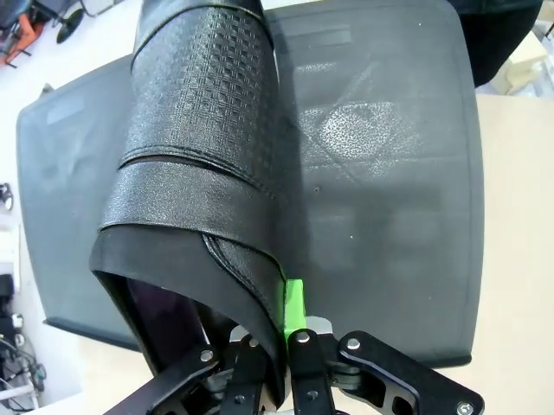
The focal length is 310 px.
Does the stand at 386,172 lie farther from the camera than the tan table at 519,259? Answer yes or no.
No.
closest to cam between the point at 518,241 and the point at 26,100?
The point at 518,241 is nearer.
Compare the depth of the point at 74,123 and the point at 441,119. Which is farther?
The point at 74,123, it's more distant.
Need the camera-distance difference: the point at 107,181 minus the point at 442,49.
Roughly 7.4 centimeters.
